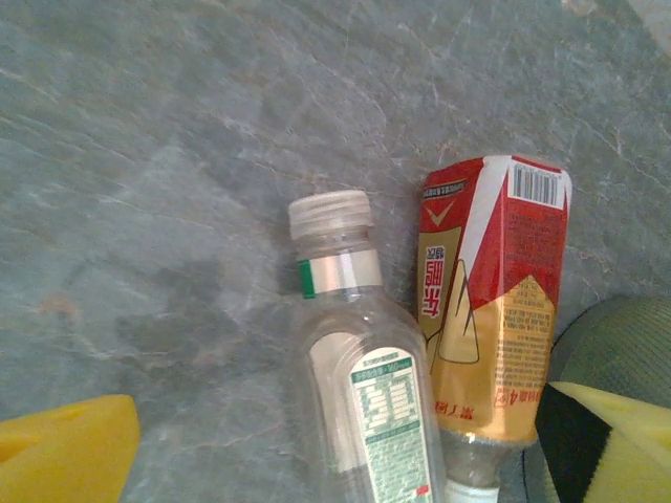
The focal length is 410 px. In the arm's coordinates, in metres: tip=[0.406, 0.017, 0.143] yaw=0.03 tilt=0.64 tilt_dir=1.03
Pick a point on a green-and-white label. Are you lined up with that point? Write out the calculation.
Green-and-white label: pixel (383, 377)
Spot straight below the gripper: (245, 337)
Offset right in the picture ≈ 0.049 m
Offset up in the picture ≈ -0.012 m
Picture right, in the arm's axes = (cos(yaw), sin(yaw)) = (cos(0.03), sin(0.03)) = (1.000, 0.030)
Picture up, in the arm's axes = (-sin(yaw), cos(yaw)) = (-0.030, 1.000)
Move = offset right × picture right + offset up × picture up = 0.049 × (1.000, 0.030) + (-0.012) × (-0.030, 1.000) = (0.049, -0.011) m
Target = tip + move = (0.406, 0.017) + (0.049, -0.011) = (0.455, 0.006) m
Distance to move = √(0.049² + (-0.011)²) = 0.050 m
Lined up (within 0.02 m)? 0.050 ≥ 0.02, so no
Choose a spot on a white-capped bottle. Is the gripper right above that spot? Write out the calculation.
White-capped bottle: pixel (364, 398)
Spot straight below the gripper: (245, 337)
Offset right in the picture ≈ 0.040 m
Offset up in the picture ≈ -0.021 m
Picture right, in the arm's axes = (cos(yaw), sin(yaw)) = (cos(0.03), sin(0.03)) = (1.000, 0.030)
Picture up, in the arm's axes = (-sin(yaw), cos(yaw)) = (-0.030, 1.000)
Move = offset right × picture right + offset up × picture up = 0.040 × (1.000, 0.030) + (-0.021) × (-0.030, 1.000) = (0.041, -0.020) m
Target = tip + move = (0.406, 0.017) + (0.041, -0.020) = (0.447, -0.003) m
Distance to move = √(0.041² + (-0.020)²) = 0.046 m
Lined up (within 0.02 m)? 0.046 ≥ 0.02, so no
